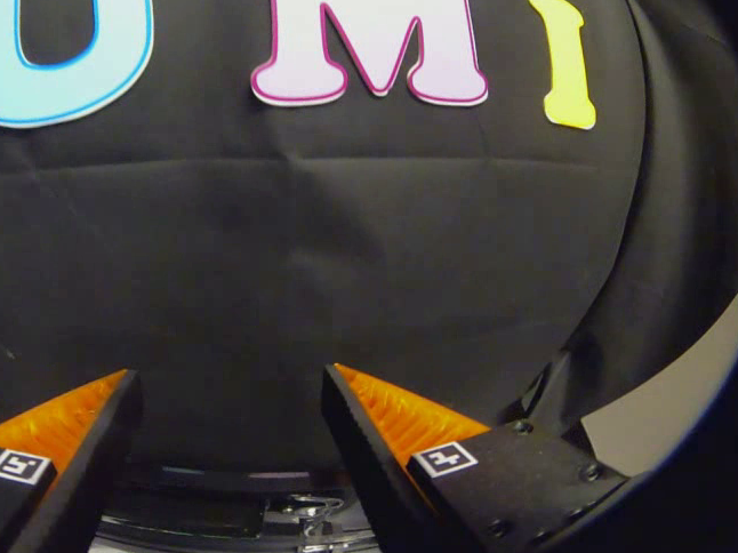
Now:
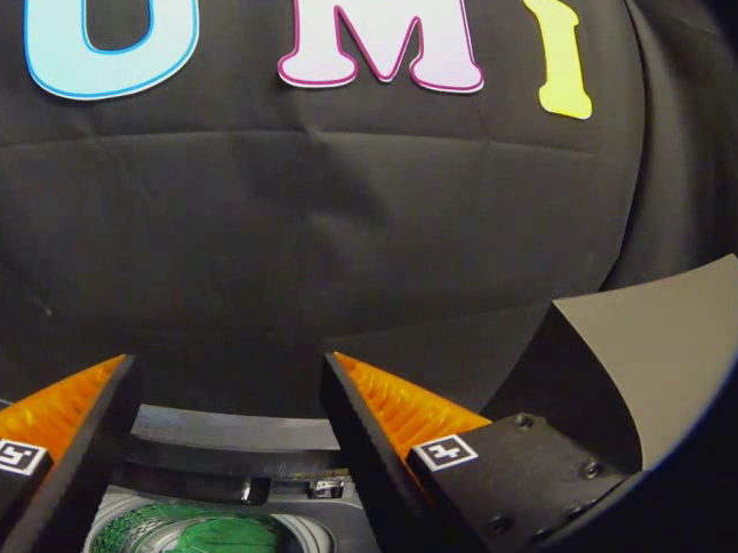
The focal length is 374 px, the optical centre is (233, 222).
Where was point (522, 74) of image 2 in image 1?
[527, 82]
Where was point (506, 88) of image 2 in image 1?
[511, 98]
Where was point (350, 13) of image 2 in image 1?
[338, 11]
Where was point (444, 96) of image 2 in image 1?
[445, 110]
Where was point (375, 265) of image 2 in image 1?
[363, 300]
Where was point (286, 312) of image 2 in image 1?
[266, 352]
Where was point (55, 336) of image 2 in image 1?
[22, 379]
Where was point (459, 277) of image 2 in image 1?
[453, 304]
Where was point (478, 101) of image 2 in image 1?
[480, 114]
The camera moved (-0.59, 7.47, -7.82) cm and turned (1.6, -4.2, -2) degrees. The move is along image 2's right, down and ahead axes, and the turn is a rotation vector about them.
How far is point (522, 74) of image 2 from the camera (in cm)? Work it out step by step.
Same point in image 1: (527, 82)
Lens distortion: too large to triangulate
Estimated depth: about 46.5 cm
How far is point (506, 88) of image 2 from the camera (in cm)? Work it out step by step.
Same point in image 1: (511, 98)
Lens distortion: too large to triangulate
Estimated depth: about 47.9 cm
